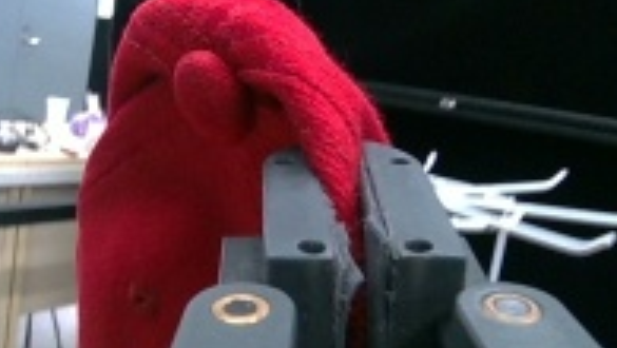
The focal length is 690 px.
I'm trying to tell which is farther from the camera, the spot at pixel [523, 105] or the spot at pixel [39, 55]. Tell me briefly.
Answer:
The more distant is the spot at pixel [39, 55].
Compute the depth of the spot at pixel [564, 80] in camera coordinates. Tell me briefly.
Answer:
Roughly 1.20 m.
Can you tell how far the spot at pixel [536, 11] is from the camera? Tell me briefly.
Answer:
1.22 m or so.
